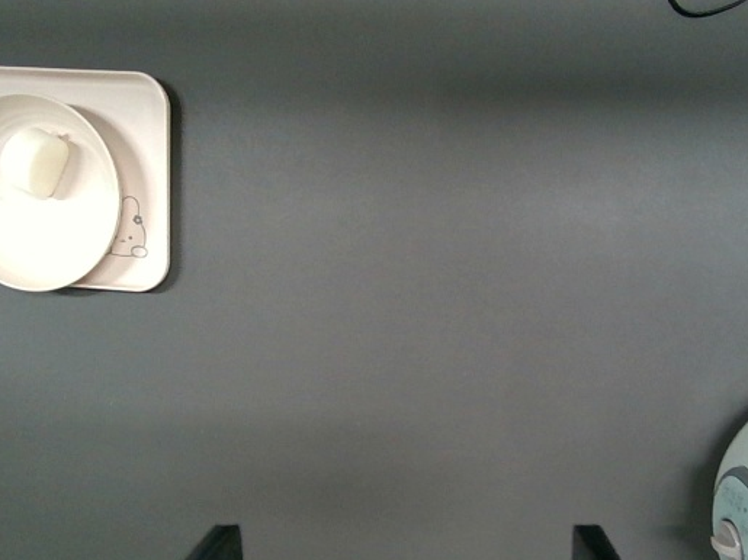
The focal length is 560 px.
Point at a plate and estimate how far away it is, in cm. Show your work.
Position in the image: (38, 244)
Endpoints: (43, 97), (43, 290)
Size in pixels = 290 − 97 = 193 px
Actual size ≈ 19.5 cm
Depth = focal length × actual size ÷ size in pixels = 560 × 19.5 ÷ 193 = 56.6 cm
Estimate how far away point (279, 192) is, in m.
0.57
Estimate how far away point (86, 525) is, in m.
0.64
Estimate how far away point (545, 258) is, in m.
0.55
